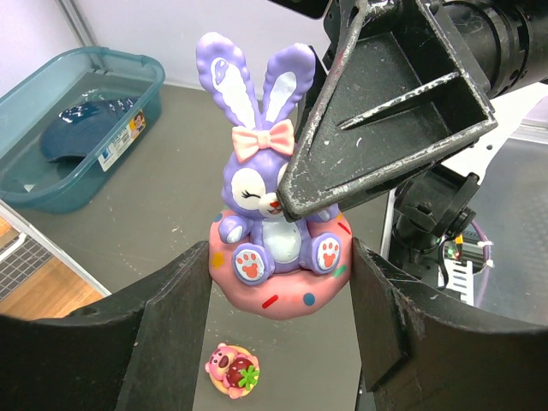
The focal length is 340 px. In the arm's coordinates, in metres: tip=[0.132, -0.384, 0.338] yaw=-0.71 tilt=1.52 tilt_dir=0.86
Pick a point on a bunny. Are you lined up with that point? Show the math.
Bunny: pixel (282, 247)
Where the gripper would land, going straight down: (280, 249)
Gap right in the picture ≈ 0.001 m
Gap up in the picture ≈ -0.011 m
Picture right, in the arm's axes = (cos(yaw), sin(yaw)) = (cos(-0.71), sin(-0.71)) = (0.758, -0.652)
Picture up, in the arm's axes = (-sin(yaw), cos(yaw)) = (0.652, 0.758)
Move = gap right · picture right + gap up · picture up = 0.001 · (0.758, -0.652) + (-0.011) · (0.652, 0.758) = (-0.006, -0.009) m
Goal = tip + move = (0.132, -0.384) + (-0.006, -0.009) = (0.126, -0.393) m
Length of the move = √((-0.006)² + (-0.009)²) = 0.011 m
Lined up (within 0.02 m)? 0.011 < 0.02, so yes
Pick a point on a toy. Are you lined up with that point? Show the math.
Toy: pixel (233, 368)
Where the gripper would land, going straight down: (280, 249)
Gap right in the picture ≈ -0.064 m
Gap up in the picture ≈ 0.003 m
Picture right, in the arm's axes = (cos(yaw), sin(yaw)) = (cos(-0.71), sin(-0.71)) = (0.758, -0.652)
Picture up, in the arm's axes = (-sin(yaw), cos(yaw)) = (0.652, 0.758)
Move = gap right · picture right + gap up · picture up = -0.064 · (0.758, -0.652) + 0.003 · (0.652, 0.758) = (-0.047, 0.044) m
Goal = tip + move = (0.132, -0.384) + (-0.047, 0.044) = (0.085, -0.340) m
Length of the move = √((-0.047)² + 0.044²) = 0.064 m
Lined up (within 0.02 m)? 0.064 ≥ 0.02, so no
